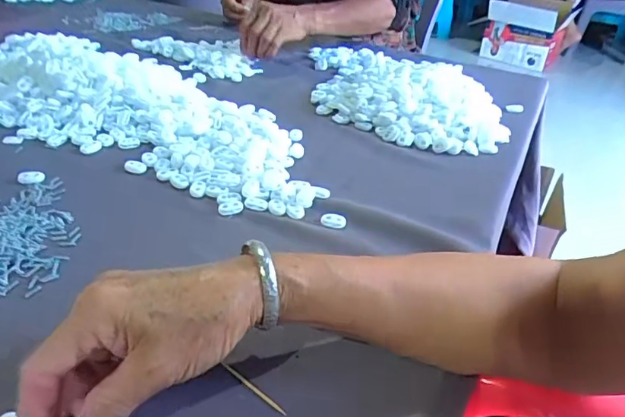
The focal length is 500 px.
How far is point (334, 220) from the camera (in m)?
0.442
